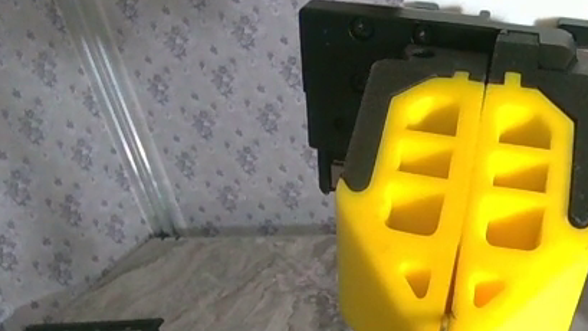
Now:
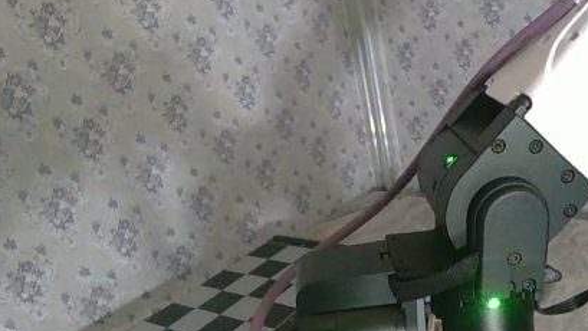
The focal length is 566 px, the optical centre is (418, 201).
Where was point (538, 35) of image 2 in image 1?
moved
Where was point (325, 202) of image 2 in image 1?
[92, 265]
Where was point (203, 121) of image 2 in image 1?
out of view
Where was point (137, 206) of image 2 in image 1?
out of view
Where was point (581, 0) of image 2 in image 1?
moved
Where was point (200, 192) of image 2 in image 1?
out of view
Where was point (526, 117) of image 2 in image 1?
moved
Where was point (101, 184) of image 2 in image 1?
out of view
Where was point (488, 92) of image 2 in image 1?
moved
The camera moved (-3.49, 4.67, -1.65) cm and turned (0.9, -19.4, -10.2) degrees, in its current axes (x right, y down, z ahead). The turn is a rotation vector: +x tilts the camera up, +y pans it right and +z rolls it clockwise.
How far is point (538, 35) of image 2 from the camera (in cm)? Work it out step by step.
In image 1: it moved, so can't triangulate
Depth ≈ 28.0 cm
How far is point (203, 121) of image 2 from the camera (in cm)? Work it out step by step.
In image 1: out of view, so can't triangulate
Depth ≈ 77.9 cm
